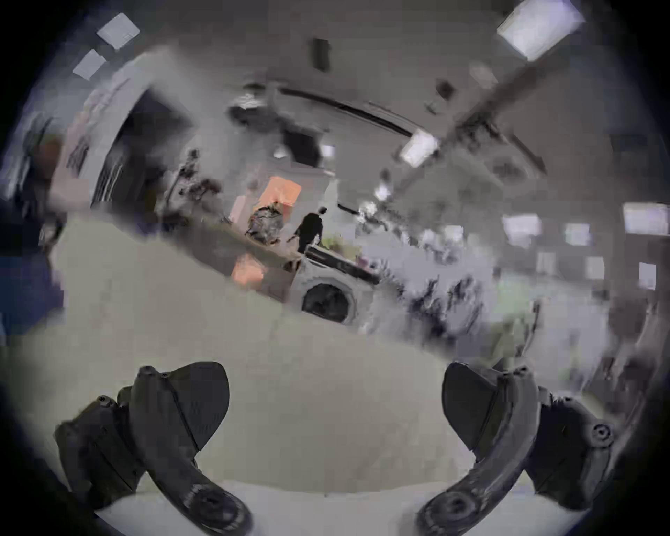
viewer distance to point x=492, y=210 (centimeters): 543.4
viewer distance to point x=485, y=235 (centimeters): 532.9
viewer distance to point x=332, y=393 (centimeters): 41.8
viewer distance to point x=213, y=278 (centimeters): 77.7
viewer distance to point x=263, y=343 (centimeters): 50.9
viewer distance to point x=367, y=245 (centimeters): 749.5
